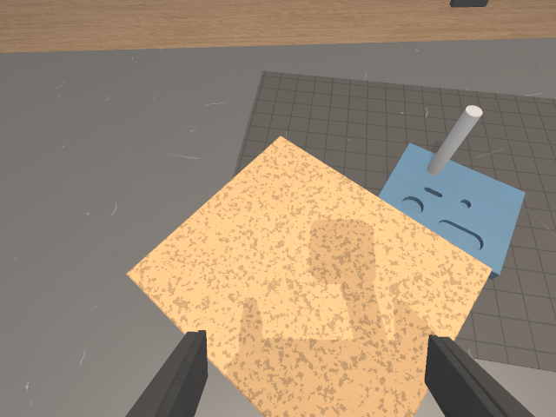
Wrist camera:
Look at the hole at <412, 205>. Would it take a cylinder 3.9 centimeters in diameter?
No.
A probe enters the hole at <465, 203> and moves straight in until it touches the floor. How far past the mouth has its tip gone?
Roughly 0.5 centimeters.
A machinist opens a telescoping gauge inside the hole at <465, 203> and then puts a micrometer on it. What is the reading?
Roughly 0.9 centimeters.
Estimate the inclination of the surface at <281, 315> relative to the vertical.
Roughly 90 deg.
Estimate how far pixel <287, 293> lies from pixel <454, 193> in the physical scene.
Roughly 19.4 centimeters.
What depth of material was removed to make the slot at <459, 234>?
Roughly 0.4 centimeters.
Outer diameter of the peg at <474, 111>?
Roughly 1.2 centimeters.
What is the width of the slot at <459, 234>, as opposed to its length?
Roughly 1.7 centimeters.
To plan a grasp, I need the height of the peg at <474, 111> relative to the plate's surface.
Roughly 7.0 centimeters.
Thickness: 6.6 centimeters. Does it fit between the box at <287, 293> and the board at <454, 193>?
No.
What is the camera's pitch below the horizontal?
Roughly 60 deg.
